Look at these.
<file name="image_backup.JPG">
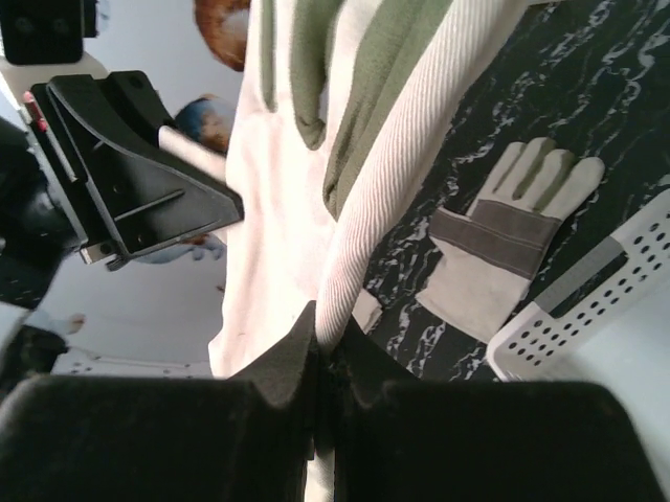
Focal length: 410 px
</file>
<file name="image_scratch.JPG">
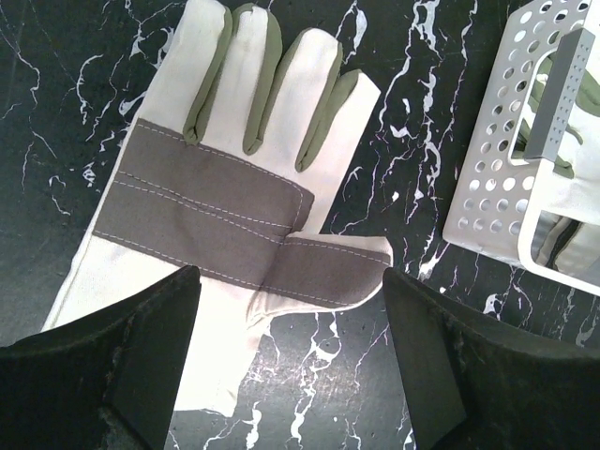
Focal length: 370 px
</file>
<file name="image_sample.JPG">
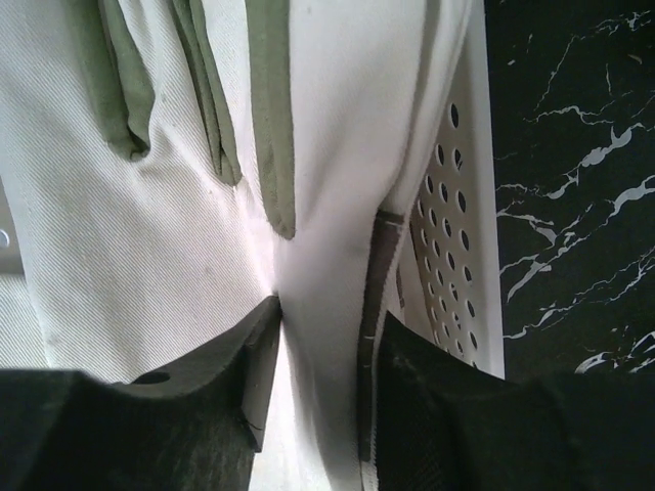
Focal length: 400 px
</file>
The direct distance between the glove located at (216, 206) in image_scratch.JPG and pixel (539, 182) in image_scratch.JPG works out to 19.2 centimeters.
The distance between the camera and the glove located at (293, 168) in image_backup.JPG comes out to 13.2 centimeters.
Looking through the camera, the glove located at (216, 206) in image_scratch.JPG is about 22.4 centimeters away.
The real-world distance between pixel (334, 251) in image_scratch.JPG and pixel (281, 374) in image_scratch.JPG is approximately 10.6 centimeters.
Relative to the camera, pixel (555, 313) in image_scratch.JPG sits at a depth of 34.9 centimeters.
